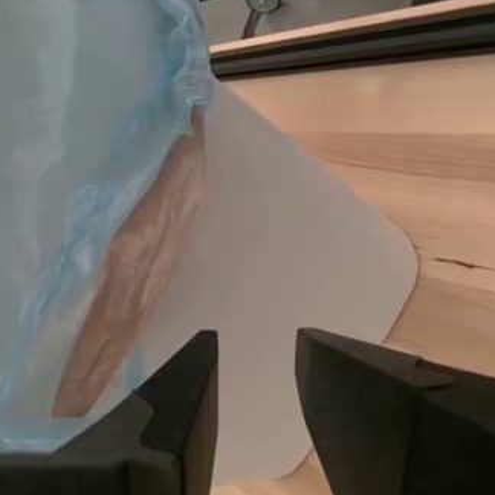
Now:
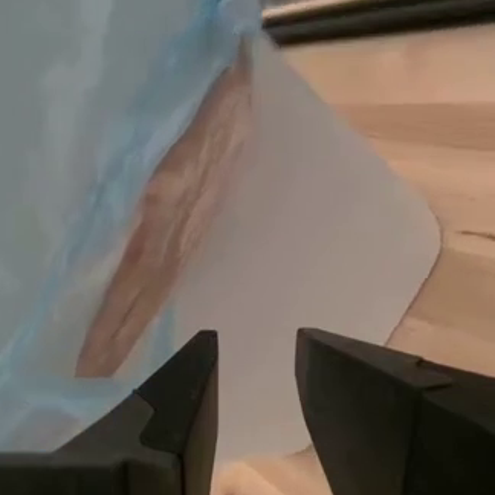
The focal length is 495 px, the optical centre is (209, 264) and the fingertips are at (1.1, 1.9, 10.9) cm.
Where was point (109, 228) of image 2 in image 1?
[77, 282]
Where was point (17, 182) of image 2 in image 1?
out of view
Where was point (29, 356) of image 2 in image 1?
[8, 403]
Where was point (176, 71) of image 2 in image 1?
[136, 139]
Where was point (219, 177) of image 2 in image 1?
[177, 237]
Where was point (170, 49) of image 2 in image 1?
[131, 119]
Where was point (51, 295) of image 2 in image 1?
[26, 347]
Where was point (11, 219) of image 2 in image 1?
out of view
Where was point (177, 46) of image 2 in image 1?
[138, 116]
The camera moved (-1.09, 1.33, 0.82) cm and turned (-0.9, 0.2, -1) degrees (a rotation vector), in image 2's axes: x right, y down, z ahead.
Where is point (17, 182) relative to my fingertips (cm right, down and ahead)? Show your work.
Match in image 1: out of view, so can't triangulate
Depth by eye ≈ 12.2 cm
Right of the camera = (x − centre x) × depth / focal length = (17 − 209) × 12.2 / 495 = -4.7 cm
Down from the camera = (y − centre y) × depth / focal length = (182 − 264) × 12.2 / 495 = -2.0 cm
Offset = (right, down, depth) − fingertips = (-4.7, -2.0, 12.2) − (1.1, 1.9, 10.9) = (-5.8, -3.9, 1.3) cm
Between the fingers? no
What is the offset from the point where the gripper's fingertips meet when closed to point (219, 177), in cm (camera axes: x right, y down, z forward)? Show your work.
Match in image 1: (177, 237)
Lens distortion: small
Corrected for the turn = (177, 237) rotated by (0.9, -0.2, 1) degrees = (176, 229)
Parallax in y = 229 − 177 = 52 px
Pixels from centre = 229 − 264 = -35 px
Depth = (focal length × move down − pixels from centre × move ahead) / parallax = (495 × 1.33 − (-35) × 0.82) / 52 = (658.35 − (-28.7)) / 52 = 687.05 / 52 = 13.2 cm
Right of the camera = (x − centre x) × depth / focal length = (219 − 209) × 13.2 / 495 = 0.3 cm
Down from the camera = (y − centre y) × depth / focal length = (177 − 264) × 13.2 / 495 = -2.3 cm
Offset = (right, down, depth) − fingertips = (0.3, -2.3, 13.2) − (1.1, 1.9, 10.9) = (-0.8, -4.2, 2.3) cm
Between the fingers? no
